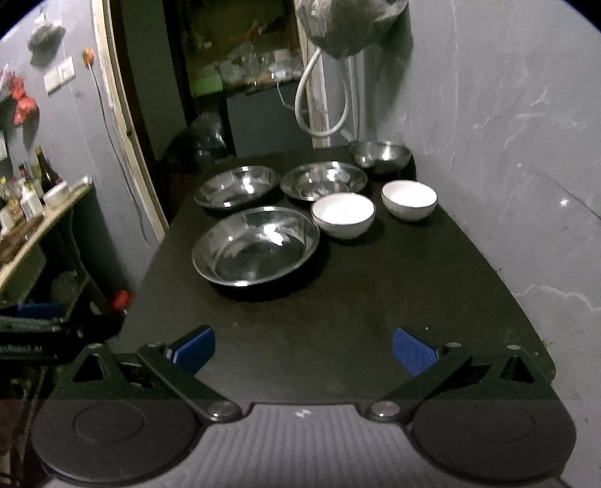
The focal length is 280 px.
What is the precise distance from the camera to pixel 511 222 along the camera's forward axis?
26.7 cm

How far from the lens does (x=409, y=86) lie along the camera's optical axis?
44.1 cm

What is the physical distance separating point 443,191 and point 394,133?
0.774 ft

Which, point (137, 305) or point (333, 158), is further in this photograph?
point (333, 158)

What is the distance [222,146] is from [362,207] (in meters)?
1.695

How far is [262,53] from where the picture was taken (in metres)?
1.687

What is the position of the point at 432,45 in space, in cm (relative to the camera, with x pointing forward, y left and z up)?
(31.0, -20.5, 34.6)

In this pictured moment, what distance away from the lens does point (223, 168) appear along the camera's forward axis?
0.686 meters

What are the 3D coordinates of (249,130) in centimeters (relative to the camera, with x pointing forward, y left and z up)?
(124.5, 27.4, 64.2)

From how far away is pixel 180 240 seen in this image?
0.440 m

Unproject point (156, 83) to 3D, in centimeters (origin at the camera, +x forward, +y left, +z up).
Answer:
(153.7, 110.2, 131.5)

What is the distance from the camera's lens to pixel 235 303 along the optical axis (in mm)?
318

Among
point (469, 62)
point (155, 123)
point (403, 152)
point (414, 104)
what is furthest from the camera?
point (155, 123)

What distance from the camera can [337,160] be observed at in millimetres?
632

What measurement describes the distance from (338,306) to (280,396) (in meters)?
0.116

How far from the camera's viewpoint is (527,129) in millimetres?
199

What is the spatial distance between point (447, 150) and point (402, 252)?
19.7 centimetres

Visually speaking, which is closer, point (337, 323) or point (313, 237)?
point (337, 323)

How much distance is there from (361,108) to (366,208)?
1.912 feet

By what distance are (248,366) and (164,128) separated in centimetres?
212.3

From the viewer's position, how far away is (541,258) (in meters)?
0.219

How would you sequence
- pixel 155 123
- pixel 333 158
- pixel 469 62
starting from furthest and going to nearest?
pixel 155 123 → pixel 333 158 → pixel 469 62

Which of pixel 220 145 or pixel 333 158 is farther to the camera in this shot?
pixel 220 145
